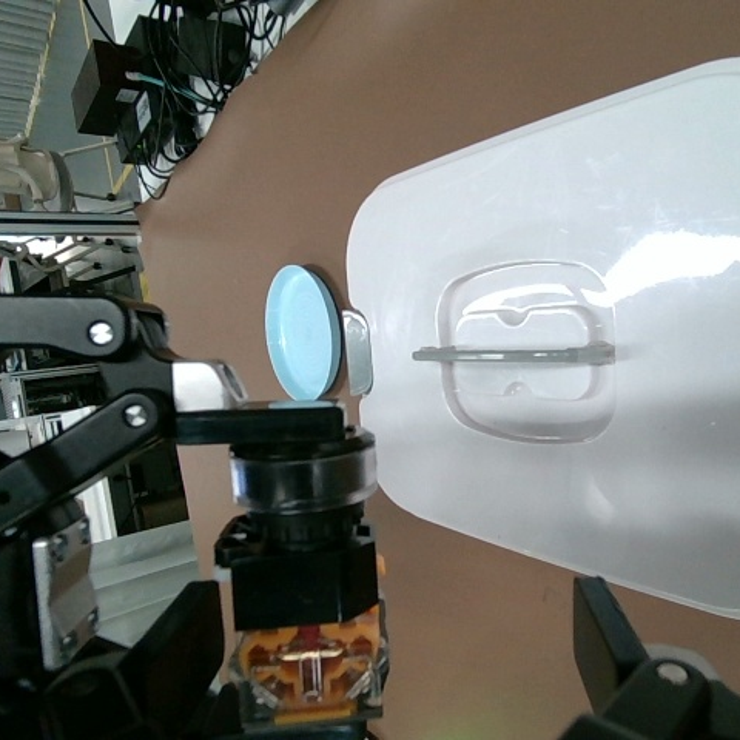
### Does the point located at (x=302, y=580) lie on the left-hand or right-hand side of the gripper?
left

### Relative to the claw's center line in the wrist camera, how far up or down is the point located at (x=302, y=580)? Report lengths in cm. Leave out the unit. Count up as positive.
1.2

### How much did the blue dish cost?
Can't tell from the photo.

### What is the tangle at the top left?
Black cables

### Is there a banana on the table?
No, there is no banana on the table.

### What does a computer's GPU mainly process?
Graphics and parallel calculations

